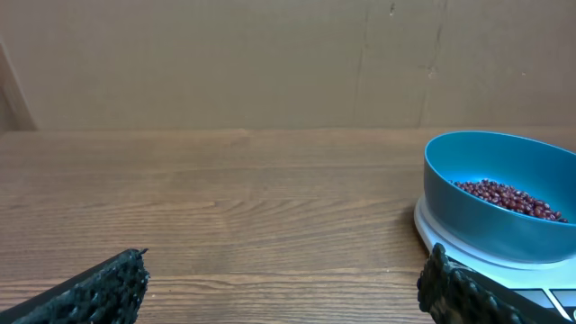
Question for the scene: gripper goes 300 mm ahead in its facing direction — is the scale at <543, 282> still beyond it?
no

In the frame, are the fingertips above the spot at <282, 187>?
no

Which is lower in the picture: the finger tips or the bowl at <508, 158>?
the finger tips

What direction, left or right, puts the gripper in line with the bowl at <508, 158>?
right

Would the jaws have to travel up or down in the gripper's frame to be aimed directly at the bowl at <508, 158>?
down

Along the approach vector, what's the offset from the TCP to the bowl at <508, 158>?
242 mm

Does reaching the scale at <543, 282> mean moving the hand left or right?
right

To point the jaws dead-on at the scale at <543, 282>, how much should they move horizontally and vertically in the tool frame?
232 mm right, 142 mm down

